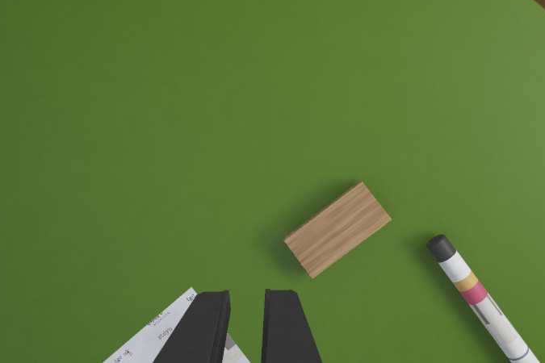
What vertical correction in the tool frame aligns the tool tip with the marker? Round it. 0.14m down
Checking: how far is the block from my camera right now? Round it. 0.30m
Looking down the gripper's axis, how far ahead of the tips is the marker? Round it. 0.16m
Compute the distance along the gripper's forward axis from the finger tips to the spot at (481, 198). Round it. 0.20m
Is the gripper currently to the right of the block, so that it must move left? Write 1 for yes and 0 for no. 0
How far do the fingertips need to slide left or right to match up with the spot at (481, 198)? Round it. 0.16m right
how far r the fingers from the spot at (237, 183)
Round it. 0.24m
